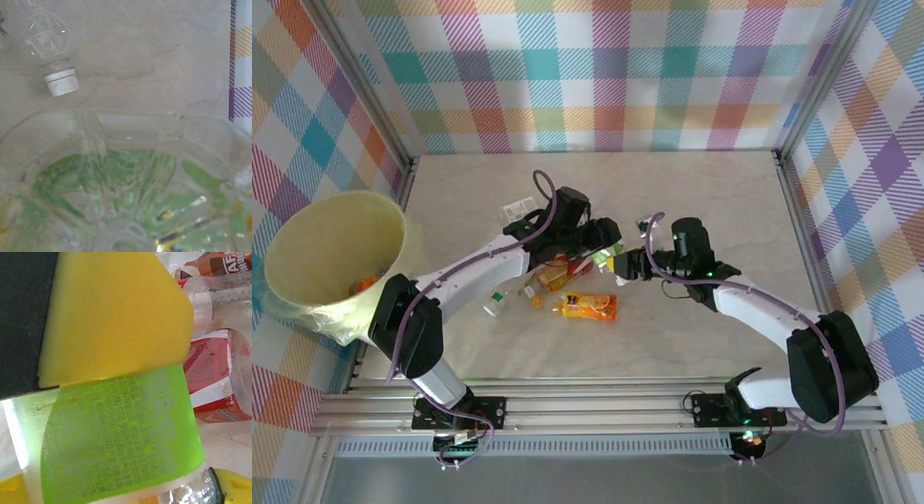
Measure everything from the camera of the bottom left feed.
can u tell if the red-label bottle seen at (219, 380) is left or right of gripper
right
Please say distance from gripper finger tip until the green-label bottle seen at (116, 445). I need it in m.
0.032 metres
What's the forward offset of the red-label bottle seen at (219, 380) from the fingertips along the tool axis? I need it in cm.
11.3 centimetres
